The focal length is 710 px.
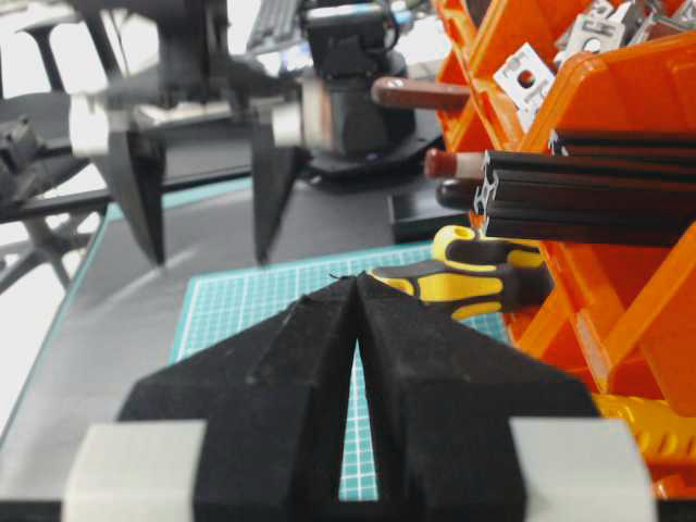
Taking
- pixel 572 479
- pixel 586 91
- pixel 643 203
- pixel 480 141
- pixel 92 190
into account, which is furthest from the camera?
pixel 92 190

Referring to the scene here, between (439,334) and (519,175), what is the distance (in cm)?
10.9

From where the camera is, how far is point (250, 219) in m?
0.693

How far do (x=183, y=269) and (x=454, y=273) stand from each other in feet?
1.281

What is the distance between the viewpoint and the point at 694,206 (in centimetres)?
19.5

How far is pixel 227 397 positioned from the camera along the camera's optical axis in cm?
7.3

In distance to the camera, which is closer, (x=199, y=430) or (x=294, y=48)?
(x=199, y=430)

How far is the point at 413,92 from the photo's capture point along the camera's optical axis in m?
0.487

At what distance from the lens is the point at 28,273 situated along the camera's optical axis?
2.293 ft

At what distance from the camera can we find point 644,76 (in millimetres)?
222

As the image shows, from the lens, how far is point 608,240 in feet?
0.653

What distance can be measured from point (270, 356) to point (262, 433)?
2.2 centimetres

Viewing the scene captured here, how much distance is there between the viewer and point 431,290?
0.304 m

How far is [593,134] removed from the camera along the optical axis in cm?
21.9

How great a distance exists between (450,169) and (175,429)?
352 mm

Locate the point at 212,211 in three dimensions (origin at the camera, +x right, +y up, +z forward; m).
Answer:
(-0.133, 0.061, 0.716)

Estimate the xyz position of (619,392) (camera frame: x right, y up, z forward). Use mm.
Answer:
(107, -47, 274)

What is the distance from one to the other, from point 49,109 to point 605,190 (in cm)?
178.6

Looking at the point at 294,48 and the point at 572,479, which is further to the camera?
the point at 294,48

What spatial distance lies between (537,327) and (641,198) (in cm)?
11.1

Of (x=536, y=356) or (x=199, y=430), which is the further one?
(x=536, y=356)

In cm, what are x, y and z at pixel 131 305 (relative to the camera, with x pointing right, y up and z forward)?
(-18.6, -2.9, 61.7)

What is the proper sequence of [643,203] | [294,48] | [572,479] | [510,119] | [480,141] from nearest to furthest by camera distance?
[572,479]
[643,203]
[510,119]
[480,141]
[294,48]
